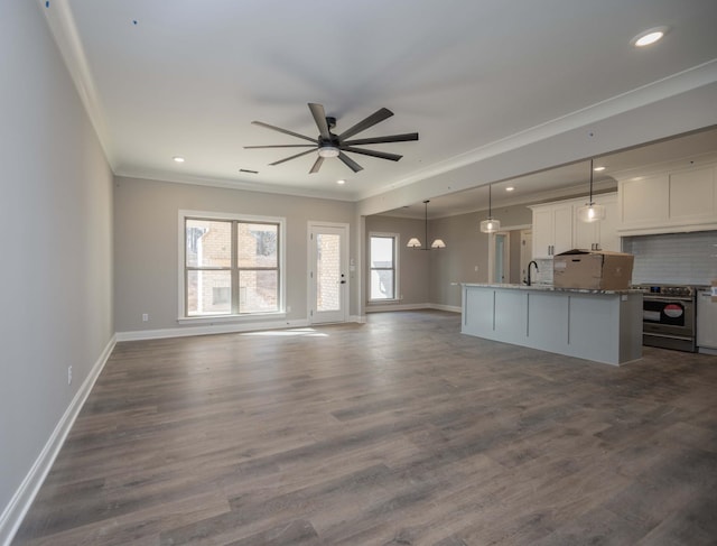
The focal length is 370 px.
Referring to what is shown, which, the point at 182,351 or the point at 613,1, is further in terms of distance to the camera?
the point at 182,351

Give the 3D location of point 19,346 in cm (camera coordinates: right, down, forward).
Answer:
(-170, 37, 183)

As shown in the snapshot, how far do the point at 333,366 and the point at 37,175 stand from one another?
3.29m

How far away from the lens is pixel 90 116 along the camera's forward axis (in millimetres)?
3650

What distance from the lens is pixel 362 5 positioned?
89.7 inches

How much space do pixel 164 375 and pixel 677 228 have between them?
7.21m

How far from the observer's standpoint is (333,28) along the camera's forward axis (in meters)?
2.50

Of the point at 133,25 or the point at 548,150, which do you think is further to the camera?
the point at 548,150

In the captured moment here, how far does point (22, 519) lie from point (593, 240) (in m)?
7.69

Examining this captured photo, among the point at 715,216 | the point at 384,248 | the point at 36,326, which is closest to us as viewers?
the point at 36,326

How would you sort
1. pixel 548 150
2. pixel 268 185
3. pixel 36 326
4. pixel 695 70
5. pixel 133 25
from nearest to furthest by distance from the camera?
pixel 36 326
pixel 133 25
pixel 695 70
pixel 548 150
pixel 268 185

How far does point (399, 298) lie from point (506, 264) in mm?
3003

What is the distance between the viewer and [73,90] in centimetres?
295

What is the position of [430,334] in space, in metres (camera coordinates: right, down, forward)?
(1.31, 1.11, 6.61)

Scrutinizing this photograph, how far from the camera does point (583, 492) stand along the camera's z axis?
1962 millimetres

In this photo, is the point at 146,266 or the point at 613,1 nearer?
the point at 613,1

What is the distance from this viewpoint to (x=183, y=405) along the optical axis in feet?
10.5

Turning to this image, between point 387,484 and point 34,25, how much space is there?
10.6 feet

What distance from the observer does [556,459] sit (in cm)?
230

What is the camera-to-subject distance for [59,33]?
2.43 metres

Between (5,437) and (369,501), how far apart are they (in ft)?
5.61

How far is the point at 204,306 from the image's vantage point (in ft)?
21.7

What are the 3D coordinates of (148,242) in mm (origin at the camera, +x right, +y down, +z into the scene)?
(-3489, -502, 6078)
